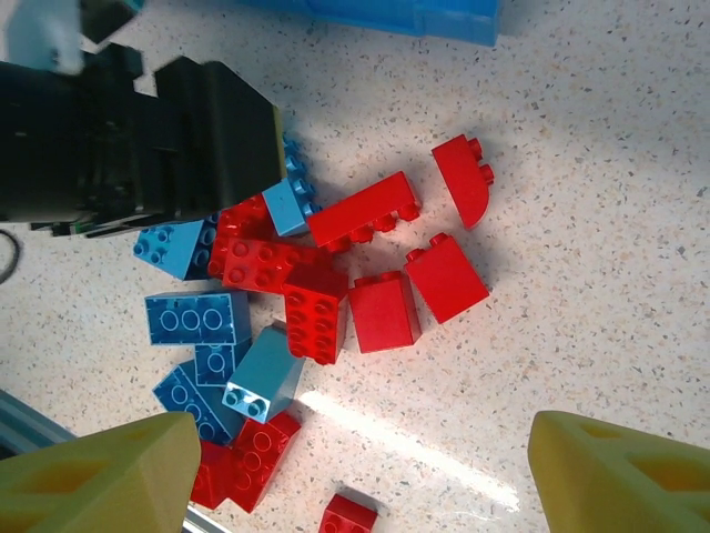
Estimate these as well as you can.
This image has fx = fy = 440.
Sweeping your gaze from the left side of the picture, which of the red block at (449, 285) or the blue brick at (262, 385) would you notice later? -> The red block.
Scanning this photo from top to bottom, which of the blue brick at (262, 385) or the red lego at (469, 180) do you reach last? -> The blue brick.
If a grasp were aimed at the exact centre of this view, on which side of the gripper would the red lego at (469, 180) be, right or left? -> Right.
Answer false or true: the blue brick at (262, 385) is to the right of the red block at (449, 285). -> False.
